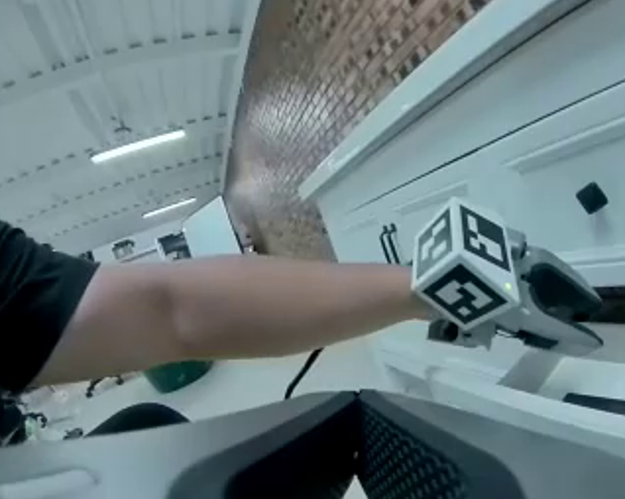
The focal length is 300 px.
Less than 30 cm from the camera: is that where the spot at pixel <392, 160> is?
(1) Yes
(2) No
2

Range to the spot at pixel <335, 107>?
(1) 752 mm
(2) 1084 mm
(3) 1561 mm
3

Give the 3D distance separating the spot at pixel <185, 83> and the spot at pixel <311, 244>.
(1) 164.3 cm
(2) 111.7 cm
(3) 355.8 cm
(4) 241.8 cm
4

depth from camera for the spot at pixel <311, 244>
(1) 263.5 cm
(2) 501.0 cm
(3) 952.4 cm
1

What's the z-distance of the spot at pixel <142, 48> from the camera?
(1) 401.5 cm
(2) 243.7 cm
2

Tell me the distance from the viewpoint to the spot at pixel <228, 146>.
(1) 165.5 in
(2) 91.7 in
1

